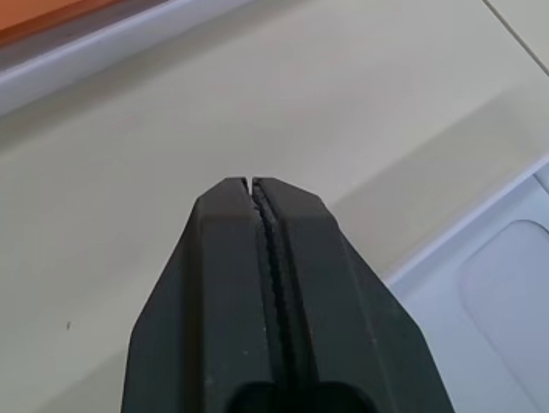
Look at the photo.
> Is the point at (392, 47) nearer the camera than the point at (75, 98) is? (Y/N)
N.
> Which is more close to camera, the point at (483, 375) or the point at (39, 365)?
The point at (39, 365).
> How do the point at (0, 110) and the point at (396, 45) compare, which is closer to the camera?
The point at (0, 110).
